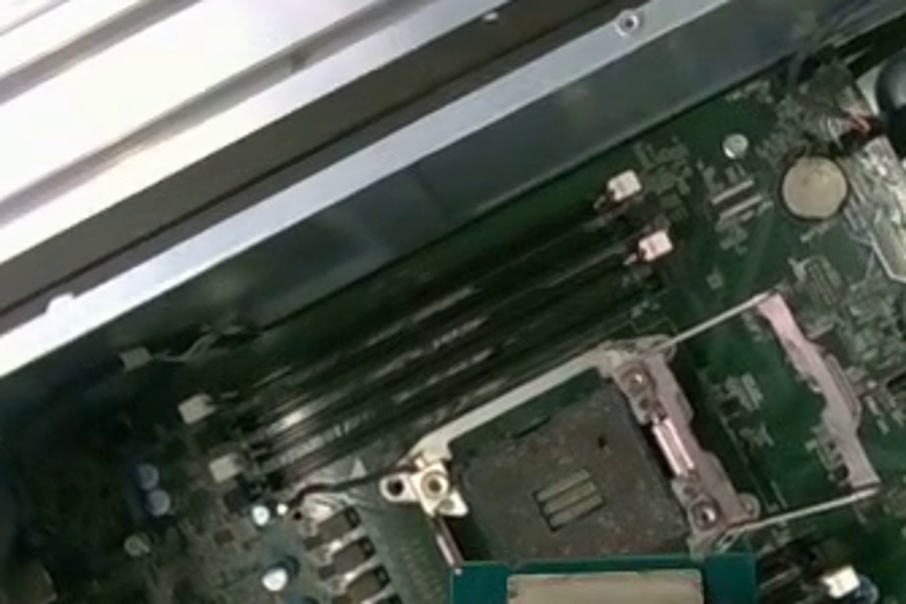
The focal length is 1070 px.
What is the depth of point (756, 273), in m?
0.340
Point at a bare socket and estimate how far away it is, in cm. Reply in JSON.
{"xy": [564, 486], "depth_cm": 33.4}
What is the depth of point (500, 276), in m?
0.340
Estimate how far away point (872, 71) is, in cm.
36.3
